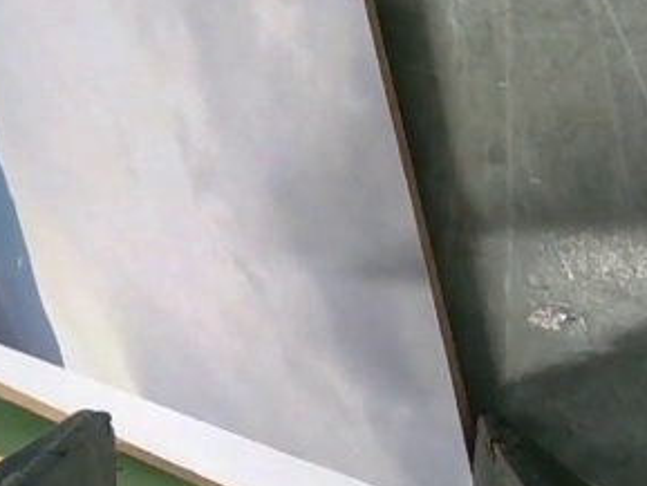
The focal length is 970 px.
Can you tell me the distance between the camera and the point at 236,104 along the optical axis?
0.154m

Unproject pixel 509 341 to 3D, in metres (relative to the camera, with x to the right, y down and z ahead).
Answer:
(0.027, 0.014, 0.139)

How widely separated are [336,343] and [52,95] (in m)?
0.077

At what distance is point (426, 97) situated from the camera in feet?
0.424

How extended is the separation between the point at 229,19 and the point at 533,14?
0.051 meters

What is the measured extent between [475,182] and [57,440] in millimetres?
65

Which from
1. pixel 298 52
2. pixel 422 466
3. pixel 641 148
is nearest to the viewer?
pixel 641 148

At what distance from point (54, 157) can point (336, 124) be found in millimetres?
84

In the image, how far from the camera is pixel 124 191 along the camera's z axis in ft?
0.619

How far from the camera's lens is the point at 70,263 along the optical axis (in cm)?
21.8

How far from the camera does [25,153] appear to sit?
0.690ft

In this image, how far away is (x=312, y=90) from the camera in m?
0.141

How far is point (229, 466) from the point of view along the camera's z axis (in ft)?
0.687

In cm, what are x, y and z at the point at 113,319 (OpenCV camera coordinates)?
(-4.7, 1.7, 21.7)

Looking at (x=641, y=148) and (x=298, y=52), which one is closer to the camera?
(x=641, y=148)

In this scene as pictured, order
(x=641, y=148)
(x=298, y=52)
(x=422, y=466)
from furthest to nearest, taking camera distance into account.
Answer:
(x=422, y=466), (x=298, y=52), (x=641, y=148)

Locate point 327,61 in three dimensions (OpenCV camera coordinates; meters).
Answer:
(0.001, -0.025, 0.136)

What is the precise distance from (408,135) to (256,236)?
0.041m

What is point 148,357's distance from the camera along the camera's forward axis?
8.34 inches

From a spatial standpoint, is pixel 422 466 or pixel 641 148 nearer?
pixel 641 148

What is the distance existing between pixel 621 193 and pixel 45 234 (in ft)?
0.474

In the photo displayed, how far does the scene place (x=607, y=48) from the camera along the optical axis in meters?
0.108
